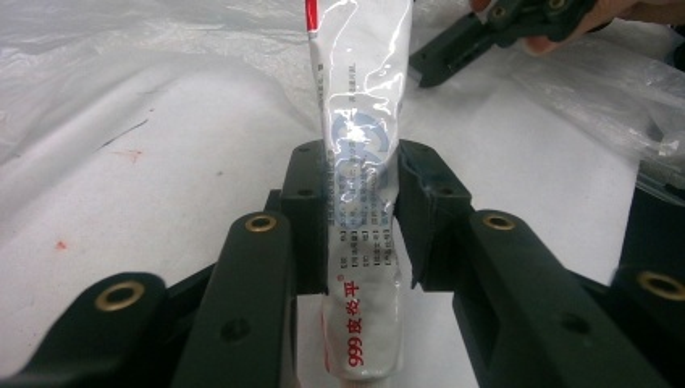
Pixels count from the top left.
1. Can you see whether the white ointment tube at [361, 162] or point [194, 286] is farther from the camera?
The white ointment tube at [361, 162]
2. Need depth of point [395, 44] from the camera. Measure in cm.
9.2 cm
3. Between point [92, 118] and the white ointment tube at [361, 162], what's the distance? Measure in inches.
5.2 in
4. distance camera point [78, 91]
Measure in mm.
157 mm
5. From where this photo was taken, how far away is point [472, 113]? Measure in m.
0.184 m
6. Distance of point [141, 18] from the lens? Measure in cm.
18.2 cm
